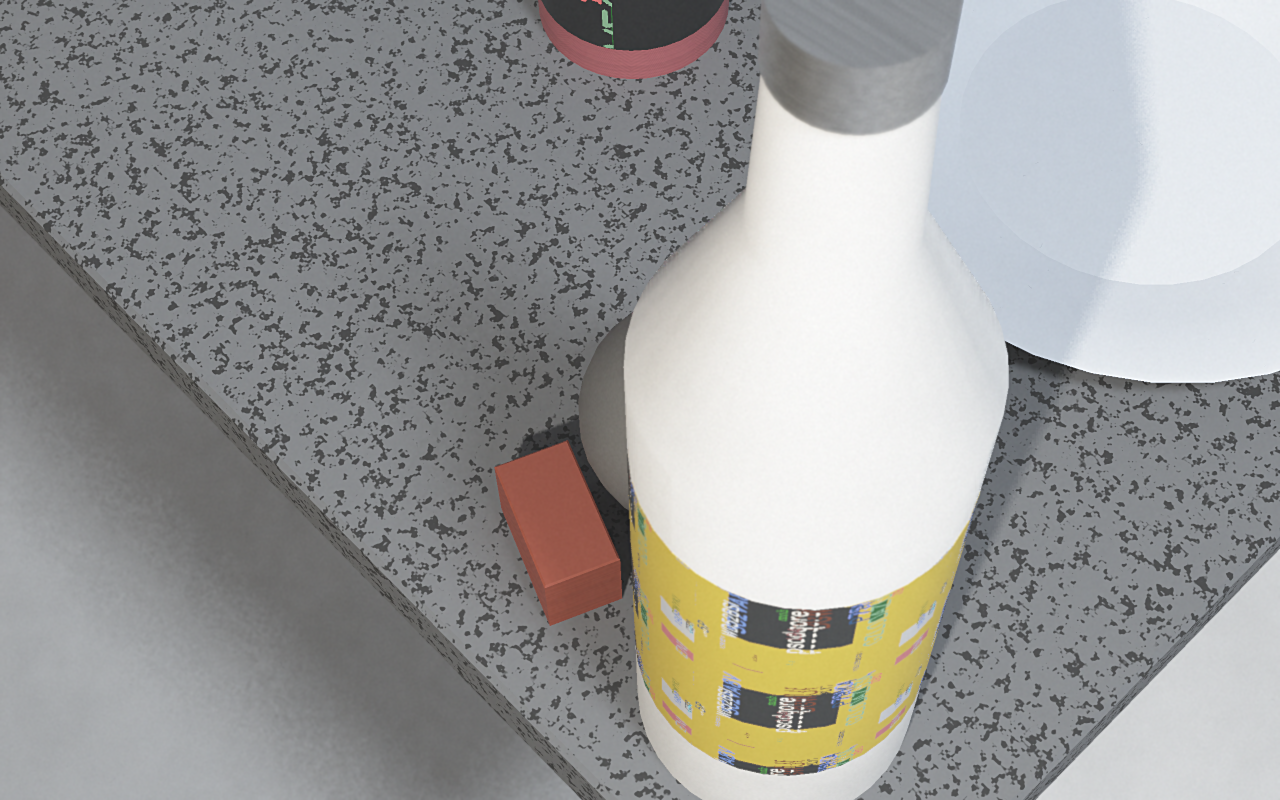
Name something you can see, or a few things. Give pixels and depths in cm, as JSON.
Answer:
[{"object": "bottle", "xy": [809, 421], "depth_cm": 37.5}]

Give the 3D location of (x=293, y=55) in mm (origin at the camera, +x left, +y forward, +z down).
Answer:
(113, 679, -113)

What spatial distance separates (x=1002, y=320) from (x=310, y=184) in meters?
0.220

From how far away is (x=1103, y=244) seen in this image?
63.6cm

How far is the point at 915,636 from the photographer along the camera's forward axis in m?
0.465

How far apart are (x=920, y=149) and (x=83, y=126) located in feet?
1.337

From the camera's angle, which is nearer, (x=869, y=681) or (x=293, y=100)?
(x=869, y=681)

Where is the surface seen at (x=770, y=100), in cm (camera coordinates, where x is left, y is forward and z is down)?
(-2.0, 32.4, -4.7)

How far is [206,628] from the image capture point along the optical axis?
131.2 cm

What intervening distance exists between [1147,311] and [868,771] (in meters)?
0.171

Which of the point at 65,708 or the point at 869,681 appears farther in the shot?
the point at 65,708

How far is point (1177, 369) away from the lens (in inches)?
23.55

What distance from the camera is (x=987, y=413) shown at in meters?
0.397

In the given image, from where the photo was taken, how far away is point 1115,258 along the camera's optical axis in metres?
0.633

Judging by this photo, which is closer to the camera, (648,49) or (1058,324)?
(1058,324)

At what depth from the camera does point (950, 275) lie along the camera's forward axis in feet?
1.235

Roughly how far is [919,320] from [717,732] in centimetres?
16.9

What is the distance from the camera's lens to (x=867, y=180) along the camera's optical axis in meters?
0.328
